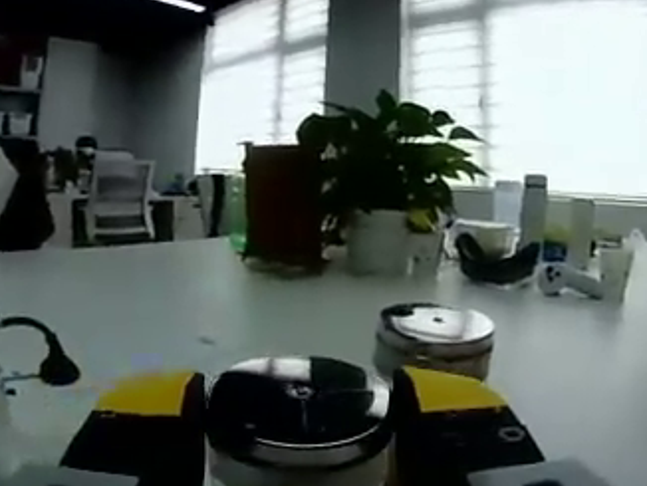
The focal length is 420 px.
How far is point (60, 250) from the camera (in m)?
0.80
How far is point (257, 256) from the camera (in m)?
0.93
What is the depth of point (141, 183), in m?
2.78
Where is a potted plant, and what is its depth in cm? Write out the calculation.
Location: (393, 159)
Edge pixels: (318, 116), (442, 228)
Apparent size = √((442 - 318)² + (228 - 116)²) = 167 px
True size ≈ 34.3 cm
Distance from the camera = focal length × true size / apparent size = 420 × 34.3 / 167 = 86.3 cm
